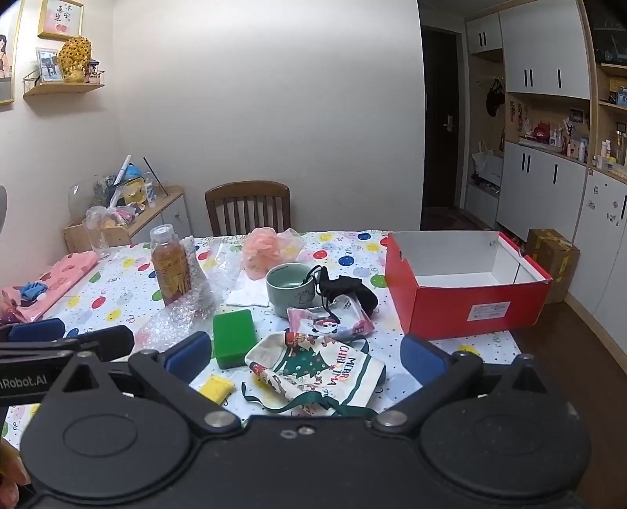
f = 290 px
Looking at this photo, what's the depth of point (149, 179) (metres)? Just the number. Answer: 1.232
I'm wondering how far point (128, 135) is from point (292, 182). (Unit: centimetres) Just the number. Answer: 92.2
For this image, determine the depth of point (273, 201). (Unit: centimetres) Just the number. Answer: 135.4
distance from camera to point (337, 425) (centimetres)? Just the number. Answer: 5.9
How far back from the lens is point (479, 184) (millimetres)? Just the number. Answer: 2536
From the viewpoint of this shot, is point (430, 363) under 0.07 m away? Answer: no
